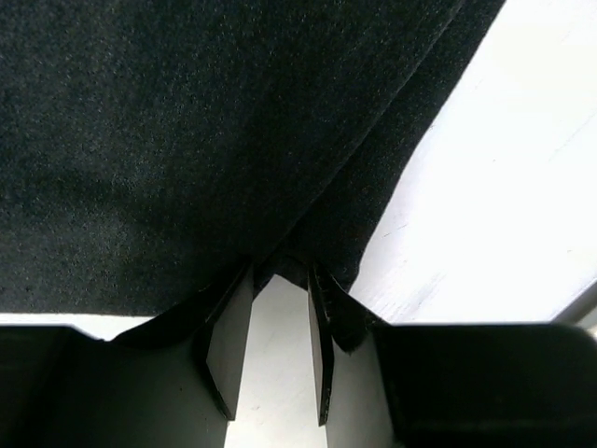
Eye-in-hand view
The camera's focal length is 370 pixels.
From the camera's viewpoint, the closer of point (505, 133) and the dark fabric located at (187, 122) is the dark fabric located at (187, 122).
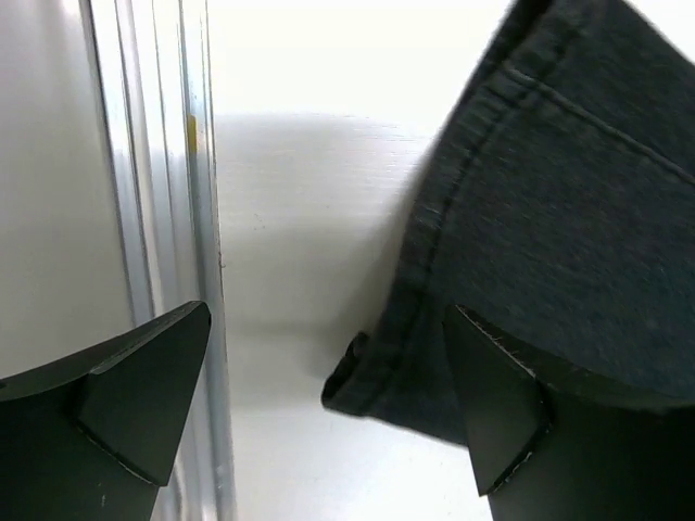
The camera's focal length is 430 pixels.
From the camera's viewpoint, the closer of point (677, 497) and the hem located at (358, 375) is point (677, 497).
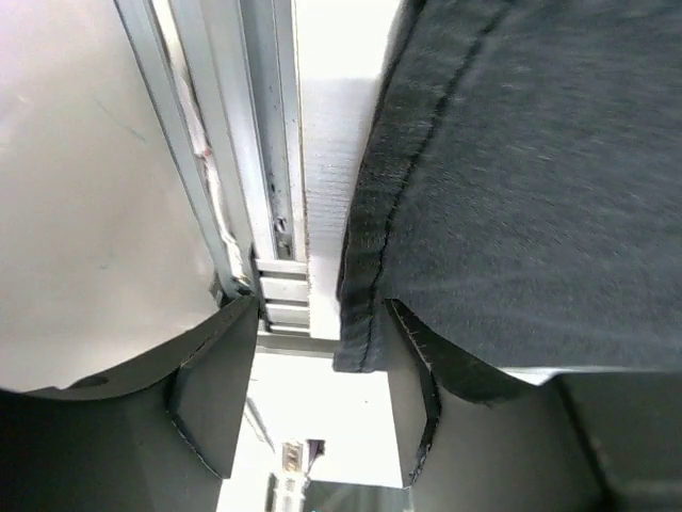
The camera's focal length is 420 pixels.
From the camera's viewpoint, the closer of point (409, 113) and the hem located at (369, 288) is point (409, 113).
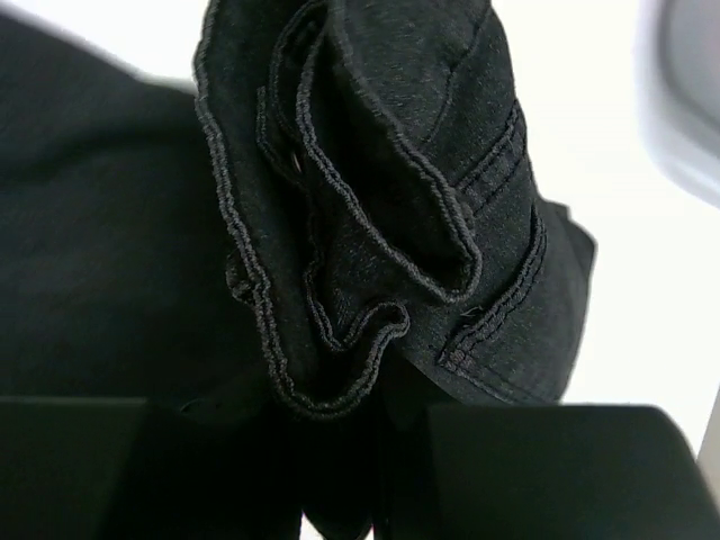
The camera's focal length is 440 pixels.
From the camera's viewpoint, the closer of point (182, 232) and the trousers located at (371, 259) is the trousers located at (371, 259).
